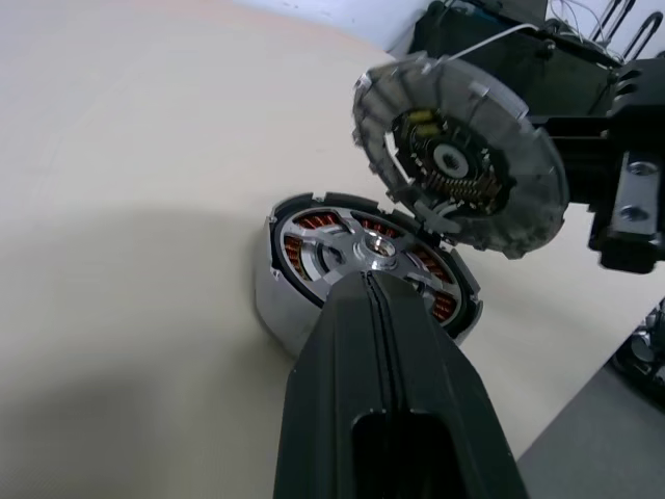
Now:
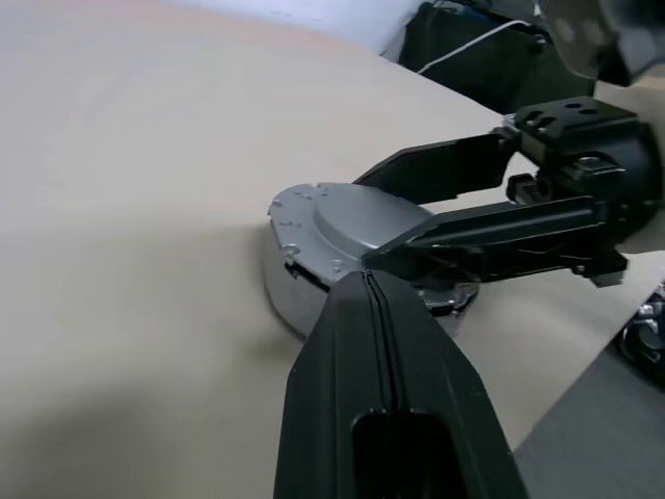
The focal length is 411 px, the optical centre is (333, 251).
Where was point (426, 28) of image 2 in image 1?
[435, 27]
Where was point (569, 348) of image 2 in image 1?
[564, 360]
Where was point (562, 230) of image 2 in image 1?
moved
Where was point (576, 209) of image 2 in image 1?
moved
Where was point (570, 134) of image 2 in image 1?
moved
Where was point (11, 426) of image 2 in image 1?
out of view
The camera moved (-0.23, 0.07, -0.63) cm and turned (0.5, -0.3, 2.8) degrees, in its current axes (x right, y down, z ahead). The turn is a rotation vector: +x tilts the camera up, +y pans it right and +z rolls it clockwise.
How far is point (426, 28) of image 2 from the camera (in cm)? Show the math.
In image 1: (435, 27)
Lens distortion: small
Without the rotation = (435, 27) rotated by (-0.5, 0.3, -2.8) degrees = (426, 27)
Disparity in y = 27 - 28 = -1 px, too small to triangulate
Depth ≈ 103.3 cm
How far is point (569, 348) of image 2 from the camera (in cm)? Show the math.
In image 1: (564, 360)
Lens distortion: small
Without the rotation = (564, 360) rotated by (-0.5, 0.3, -2.8) degrees = (573, 353)
Disparity in y = 353 - 348 = 5 px, too small to triangulate
Depth ≈ 20.8 cm
